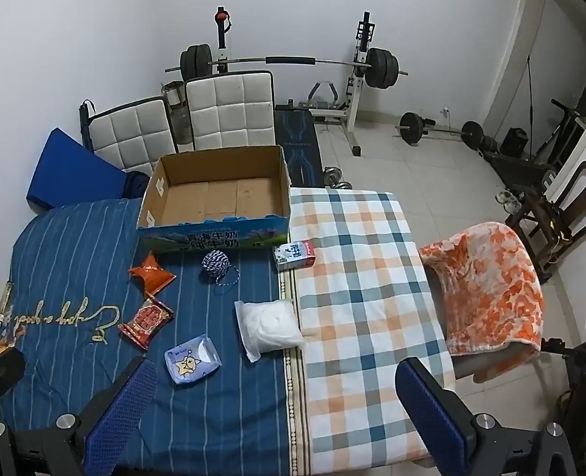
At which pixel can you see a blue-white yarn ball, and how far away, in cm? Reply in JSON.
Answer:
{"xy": [216, 261], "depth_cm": 58.9}

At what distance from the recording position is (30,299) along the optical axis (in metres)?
0.512

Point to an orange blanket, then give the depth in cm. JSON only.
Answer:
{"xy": [492, 287], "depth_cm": 62.7}

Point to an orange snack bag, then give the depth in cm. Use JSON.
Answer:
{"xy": [151, 273], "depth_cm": 57.7}

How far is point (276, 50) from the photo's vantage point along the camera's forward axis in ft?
6.224

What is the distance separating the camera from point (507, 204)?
6.389ft

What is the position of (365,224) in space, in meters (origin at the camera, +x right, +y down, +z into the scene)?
(0.188, -0.038, 0.729)

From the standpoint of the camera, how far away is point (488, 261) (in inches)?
25.82

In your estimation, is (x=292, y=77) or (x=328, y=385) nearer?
(x=328, y=385)

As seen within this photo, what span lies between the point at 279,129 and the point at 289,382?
1.817 metres

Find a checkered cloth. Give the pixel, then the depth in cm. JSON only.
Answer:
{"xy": [366, 315], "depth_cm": 57.8}

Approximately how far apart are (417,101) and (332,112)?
876 millimetres

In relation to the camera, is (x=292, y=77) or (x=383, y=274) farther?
(x=292, y=77)

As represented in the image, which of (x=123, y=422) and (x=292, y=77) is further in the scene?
(x=292, y=77)

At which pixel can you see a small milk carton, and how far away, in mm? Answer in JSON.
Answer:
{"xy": [295, 254], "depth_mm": 632}

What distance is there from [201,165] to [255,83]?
0.651 metres

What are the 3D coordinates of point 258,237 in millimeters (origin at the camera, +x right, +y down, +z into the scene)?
(-76, -1, 633)

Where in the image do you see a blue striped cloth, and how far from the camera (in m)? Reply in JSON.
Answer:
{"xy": [73, 259], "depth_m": 0.604}

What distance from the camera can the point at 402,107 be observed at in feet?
7.861

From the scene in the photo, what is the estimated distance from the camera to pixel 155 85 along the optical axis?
5.629 feet

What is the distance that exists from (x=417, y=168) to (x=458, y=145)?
2.806 ft

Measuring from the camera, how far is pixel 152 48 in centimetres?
156.2

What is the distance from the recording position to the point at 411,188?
77.93 inches
